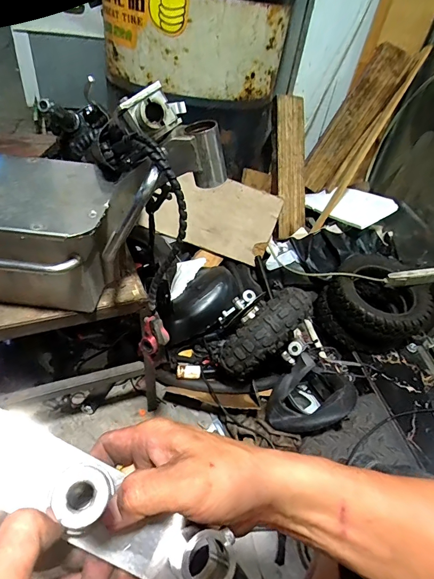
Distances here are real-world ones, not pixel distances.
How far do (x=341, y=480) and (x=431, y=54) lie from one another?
1420mm

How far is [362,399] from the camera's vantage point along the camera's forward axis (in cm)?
93.6

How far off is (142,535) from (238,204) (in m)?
1.029

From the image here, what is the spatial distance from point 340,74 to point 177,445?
1387 mm

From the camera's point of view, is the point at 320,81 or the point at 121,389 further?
the point at 320,81

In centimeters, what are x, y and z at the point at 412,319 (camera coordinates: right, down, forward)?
(49.3, 7.5, 92.6)

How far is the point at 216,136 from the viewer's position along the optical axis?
1.614 ft

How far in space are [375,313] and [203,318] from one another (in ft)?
1.445

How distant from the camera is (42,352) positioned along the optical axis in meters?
0.966

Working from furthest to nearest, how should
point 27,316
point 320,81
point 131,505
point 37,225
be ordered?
point 320,81
point 27,316
point 37,225
point 131,505

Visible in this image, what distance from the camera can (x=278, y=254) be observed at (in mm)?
1181

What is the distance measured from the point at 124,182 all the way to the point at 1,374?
609 millimetres

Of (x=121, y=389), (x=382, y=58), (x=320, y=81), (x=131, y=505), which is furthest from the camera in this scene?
(x=320, y=81)

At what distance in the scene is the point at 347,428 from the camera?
88.5cm

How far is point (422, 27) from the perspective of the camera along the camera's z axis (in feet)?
3.683

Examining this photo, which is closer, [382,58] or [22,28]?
[382,58]

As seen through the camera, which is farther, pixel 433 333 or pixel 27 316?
pixel 433 333

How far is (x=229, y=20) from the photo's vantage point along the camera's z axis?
0.945m

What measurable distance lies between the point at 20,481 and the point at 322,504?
20.9 cm

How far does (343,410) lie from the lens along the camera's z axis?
2.730ft

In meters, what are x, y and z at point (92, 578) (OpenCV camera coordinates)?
(-0.082, 0.191, 0.242)

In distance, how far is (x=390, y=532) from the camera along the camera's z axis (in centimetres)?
25.1

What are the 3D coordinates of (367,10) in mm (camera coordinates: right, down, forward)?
(470, -874, 1148)
